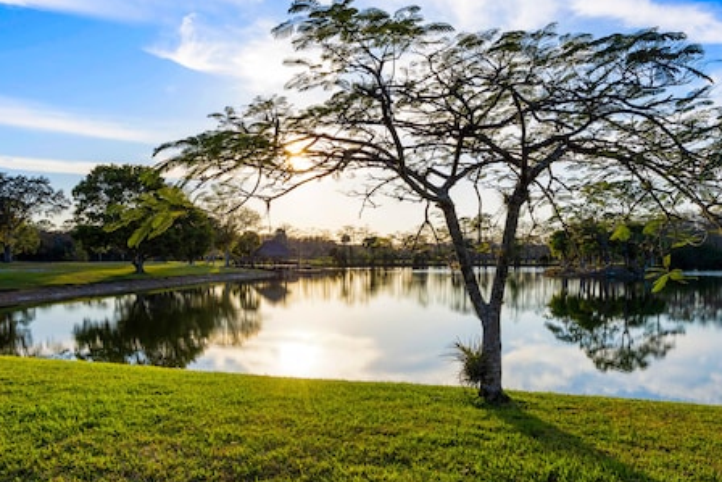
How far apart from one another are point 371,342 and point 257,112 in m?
11.4

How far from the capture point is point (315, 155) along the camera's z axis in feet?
19.1

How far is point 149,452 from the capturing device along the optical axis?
4.57 m

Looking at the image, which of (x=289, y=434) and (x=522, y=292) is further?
(x=522, y=292)

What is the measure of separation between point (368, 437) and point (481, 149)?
3328 mm

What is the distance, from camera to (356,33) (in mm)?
5014

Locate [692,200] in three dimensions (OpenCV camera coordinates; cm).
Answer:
(289, -35, 465)

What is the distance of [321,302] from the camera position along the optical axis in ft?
97.2

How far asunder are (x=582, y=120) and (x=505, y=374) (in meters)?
7.11

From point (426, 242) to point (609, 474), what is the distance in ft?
11.4

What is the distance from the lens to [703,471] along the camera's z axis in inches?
149

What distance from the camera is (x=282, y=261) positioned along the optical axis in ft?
264

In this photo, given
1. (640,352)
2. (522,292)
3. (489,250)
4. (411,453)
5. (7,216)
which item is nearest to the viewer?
(411,453)

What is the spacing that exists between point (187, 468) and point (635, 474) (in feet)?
10.7

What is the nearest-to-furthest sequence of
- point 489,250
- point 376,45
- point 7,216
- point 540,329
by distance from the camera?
point 376,45 < point 489,250 < point 540,329 < point 7,216

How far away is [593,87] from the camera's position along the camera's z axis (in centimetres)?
486

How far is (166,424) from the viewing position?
5302 mm

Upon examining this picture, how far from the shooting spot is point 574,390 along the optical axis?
9651mm

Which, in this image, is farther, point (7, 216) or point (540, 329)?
point (7, 216)

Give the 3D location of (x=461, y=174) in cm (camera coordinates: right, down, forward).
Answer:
(115, -74, 626)

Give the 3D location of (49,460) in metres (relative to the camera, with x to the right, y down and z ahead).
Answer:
(-2.37, 1.68, 4.45)

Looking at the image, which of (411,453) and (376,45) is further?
(376,45)

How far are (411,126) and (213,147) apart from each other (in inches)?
88.5
